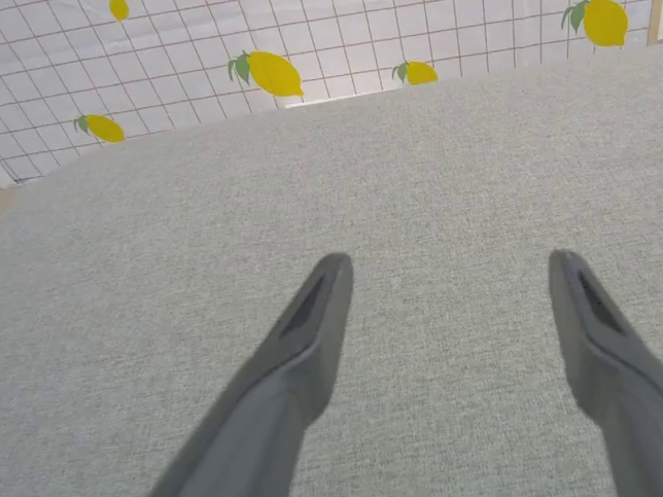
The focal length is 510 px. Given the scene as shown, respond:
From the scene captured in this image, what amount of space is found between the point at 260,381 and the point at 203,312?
185 mm

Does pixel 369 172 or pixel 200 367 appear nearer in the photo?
pixel 200 367

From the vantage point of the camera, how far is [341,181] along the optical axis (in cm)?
30.6

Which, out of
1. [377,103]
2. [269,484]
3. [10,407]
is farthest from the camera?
[377,103]

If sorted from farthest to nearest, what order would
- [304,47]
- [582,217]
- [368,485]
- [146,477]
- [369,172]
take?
[304,47]
[369,172]
[582,217]
[146,477]
[368,485]

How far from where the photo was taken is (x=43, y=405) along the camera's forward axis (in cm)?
24.5

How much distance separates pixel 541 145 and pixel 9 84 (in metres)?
0.999

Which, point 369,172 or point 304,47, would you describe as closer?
point 369,172

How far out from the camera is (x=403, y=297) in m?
0.224

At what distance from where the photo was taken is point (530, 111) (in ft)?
1.042

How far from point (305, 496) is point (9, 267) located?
0.265 metres

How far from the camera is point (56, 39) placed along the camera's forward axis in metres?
0.913

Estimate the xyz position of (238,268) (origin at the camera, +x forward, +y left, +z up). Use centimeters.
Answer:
(27.2, 4.7, -0.9)

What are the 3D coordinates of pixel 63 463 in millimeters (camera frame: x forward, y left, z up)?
(219, 104, -84)

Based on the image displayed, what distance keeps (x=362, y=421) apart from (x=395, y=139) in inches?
7.88

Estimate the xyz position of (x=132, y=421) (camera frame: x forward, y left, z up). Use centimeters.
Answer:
(22.2, 7.9, -7.0)

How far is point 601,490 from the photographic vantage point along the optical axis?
147 millimetres

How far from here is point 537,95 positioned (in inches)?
13.15

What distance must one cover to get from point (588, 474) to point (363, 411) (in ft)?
0.267

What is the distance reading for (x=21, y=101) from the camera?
0.995 metres

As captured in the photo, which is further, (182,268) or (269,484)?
(182,268)

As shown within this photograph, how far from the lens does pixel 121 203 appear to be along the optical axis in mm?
365
